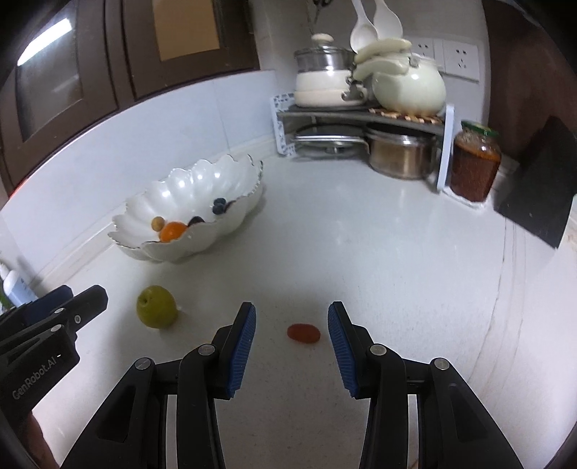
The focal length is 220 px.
Compute the depth of the small red tomato @ (x=304, y=332) in camera coordinates. Give it in inches. Just the number.
Answer: 7.4
The spot at pixel (x=320, y=238) is how far from the camera (inches)? Just the number.
Answer: 11.7
The spot at pixel (x=193, y=198) or the white scalloped bowl @ (x=237, y=213): which one is farther away from the camera?
Answer: spot at pixel (x=193, y=198)
Which object has the greater depth, the green apple @ (x=157, y=307) or the spot at pixel (x=266, y=271)?
Answer: spot at pixel (x=266, y=271)
What depth would a depth sensor at the camera report for the spot at pixel (x=299, y=181) (inches)? Just the number.
Answer: 17.1
What is the depth value of the spot at pixel (x=188, y=80) (inches)? Just the number.
Answer: 15.2
What's the depth to the spot at pixel (x=351, y=298) (inches)? Just the number.
Answer: 8.7
Find the depth of the spot at pixel (x=281, y=377). Give it in inches. Just the number.
Answer: 6.6
